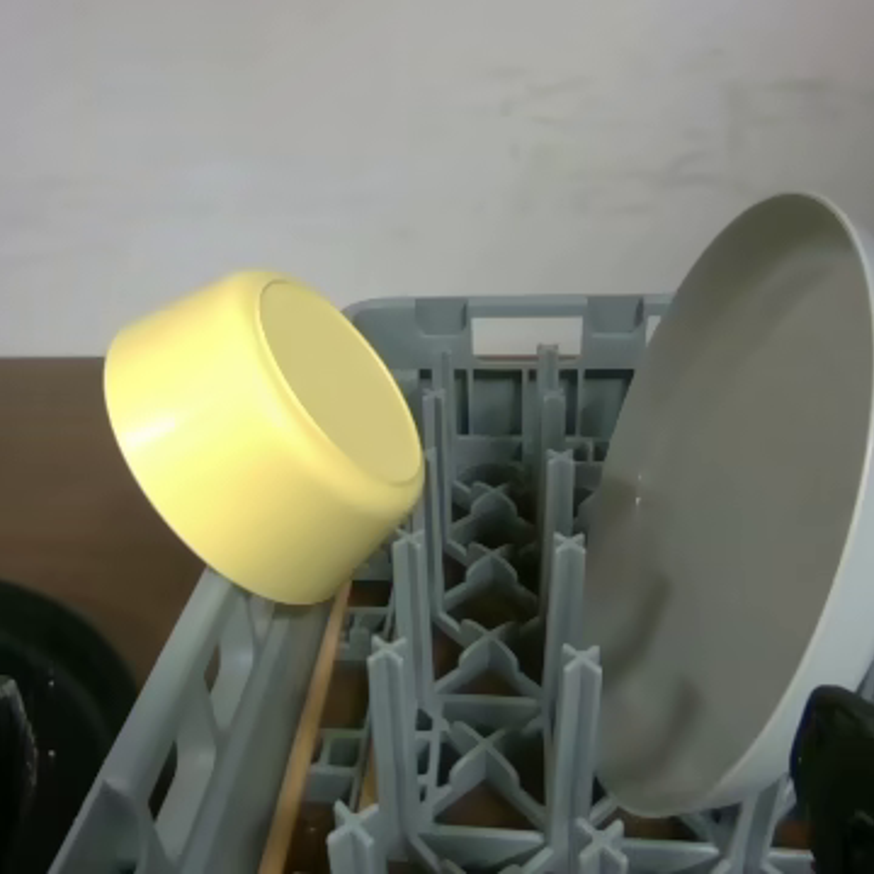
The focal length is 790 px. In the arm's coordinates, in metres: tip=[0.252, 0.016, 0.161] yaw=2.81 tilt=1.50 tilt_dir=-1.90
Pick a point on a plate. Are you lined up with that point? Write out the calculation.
Plate: pixel (770, 511)
Where the gripper would land if it went straight down: below the picture
Error right in the picture ≈ 0.107 m
Error up in the picture ≈ 0.129 m
Picture right, in the arm's axes = (cos(yaw), sin(yaw)) = (cos(2.81), sin(2.81)) = (-0.946, 0.326)
Picture up, in the arm's axes = (-sin(yaw), cos(yaw)) = (-0.326, -0.946)
Move = error right · picture right + error up · picture up = 0.107 · (-0.946, 0.326) + 0.129 · (-0.326, -0.946) = (-0.143, -0.087) m
Goal = tip + move = (0.252, 0.016) + (-0.143, -0.087) = (0.109, -0.071) m
Length of the move = √((-0.143)² + (-0.087)²) = 0.167 m
Lined up (within 0.02 m)? 0.167 ≥ 0.02, so no
